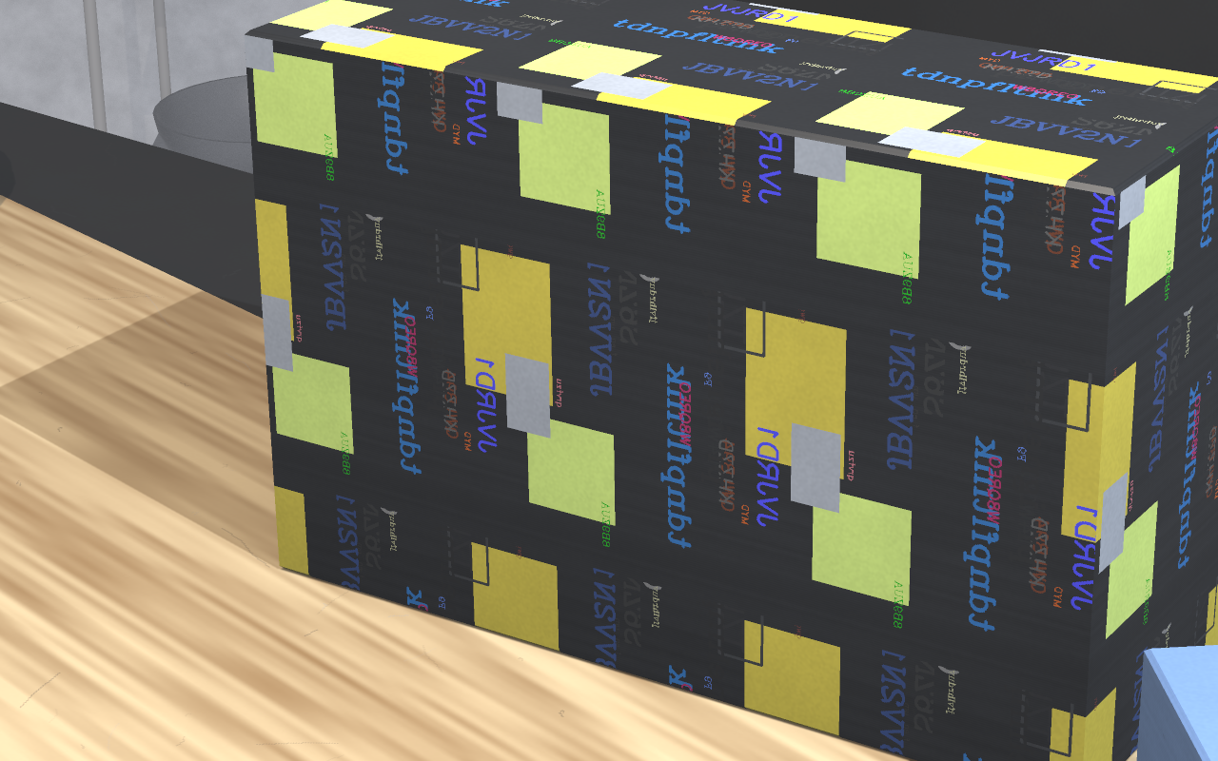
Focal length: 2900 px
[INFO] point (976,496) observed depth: 45.0 centimeters
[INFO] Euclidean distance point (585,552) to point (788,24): 9.7 centimeters
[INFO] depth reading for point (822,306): 45.4 centimeters
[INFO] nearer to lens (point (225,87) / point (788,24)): point (788,24)
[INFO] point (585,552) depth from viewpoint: 49.8 centimeters
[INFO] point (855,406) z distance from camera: 45.7 centimeters
